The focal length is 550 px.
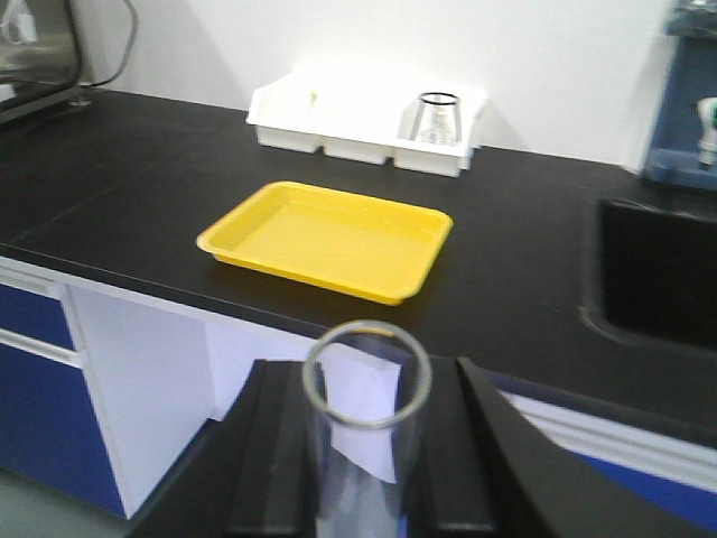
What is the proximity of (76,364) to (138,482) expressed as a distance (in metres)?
0.369

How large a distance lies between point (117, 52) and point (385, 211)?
1.025 meters

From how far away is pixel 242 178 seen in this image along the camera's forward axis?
1087 mm

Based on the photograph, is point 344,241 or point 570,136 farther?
point 570,136

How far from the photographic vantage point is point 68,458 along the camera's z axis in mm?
1149

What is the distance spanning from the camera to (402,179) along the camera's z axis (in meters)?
1.107

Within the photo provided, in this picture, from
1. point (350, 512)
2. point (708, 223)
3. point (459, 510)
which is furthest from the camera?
point (708, 223)

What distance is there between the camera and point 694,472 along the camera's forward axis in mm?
632

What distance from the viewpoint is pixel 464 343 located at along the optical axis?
0.681m

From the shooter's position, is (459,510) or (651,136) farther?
(651,136)

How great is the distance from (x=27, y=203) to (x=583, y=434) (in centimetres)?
94.4

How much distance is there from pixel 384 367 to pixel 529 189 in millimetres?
1049

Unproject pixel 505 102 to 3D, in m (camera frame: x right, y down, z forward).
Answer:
(0.328, -0.329, 1.236)

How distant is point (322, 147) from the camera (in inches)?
48.46

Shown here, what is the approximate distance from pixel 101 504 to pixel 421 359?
1351mm

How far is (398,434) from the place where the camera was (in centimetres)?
8.8

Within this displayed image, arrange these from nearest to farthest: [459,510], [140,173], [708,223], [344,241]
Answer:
[459,510] → [344,241] → [708,223] → [140,173]

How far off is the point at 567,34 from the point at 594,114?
17.8 centimetres

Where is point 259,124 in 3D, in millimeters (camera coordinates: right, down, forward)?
(-215, -272, 1203)

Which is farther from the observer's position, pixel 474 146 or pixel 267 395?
pixel 474 146

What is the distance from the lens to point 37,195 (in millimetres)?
996

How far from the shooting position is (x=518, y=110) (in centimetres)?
123.5

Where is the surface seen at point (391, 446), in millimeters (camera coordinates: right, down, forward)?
(5, 31, 89)
